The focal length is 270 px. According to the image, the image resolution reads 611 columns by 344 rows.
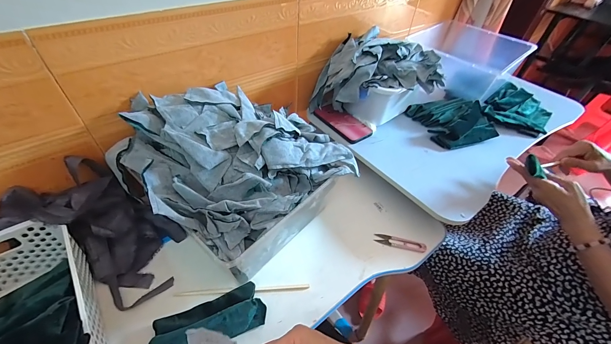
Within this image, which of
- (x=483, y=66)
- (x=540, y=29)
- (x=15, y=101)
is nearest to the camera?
(x=15, y=101)

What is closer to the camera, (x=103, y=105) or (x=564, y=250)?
(x=103, y=105)

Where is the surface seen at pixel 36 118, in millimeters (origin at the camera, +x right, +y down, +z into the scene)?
(-420, -84, 423)

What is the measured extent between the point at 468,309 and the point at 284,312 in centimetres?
57.2

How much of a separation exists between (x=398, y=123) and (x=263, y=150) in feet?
1.591

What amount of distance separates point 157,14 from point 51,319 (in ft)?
1.542

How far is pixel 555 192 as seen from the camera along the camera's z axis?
0.549 metres

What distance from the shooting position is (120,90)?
0.475m

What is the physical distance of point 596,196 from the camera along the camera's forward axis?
3.778 ft

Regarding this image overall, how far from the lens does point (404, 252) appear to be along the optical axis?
0.552 m

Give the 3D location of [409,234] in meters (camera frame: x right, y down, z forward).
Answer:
(0.225, 0.136, 0.583)

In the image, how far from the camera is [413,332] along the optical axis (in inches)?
42.05

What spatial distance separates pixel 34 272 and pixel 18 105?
28.5 cm

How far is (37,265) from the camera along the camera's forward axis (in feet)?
1.536

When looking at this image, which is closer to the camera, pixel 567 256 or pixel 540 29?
pixel 567 256

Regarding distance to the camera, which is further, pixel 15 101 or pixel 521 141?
pixel 521 141

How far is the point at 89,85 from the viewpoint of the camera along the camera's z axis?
44.5 cm

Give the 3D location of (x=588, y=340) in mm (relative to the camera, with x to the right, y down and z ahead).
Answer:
(633, 376, 606)

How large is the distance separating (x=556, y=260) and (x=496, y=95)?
1.812 ft

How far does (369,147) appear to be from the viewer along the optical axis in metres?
0.681

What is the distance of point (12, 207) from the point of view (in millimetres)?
437

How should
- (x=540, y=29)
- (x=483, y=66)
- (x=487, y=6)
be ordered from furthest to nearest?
(x=540, y=29) → (x=483, y=66) → (x=487, y=6)

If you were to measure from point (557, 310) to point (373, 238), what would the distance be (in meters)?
0.470
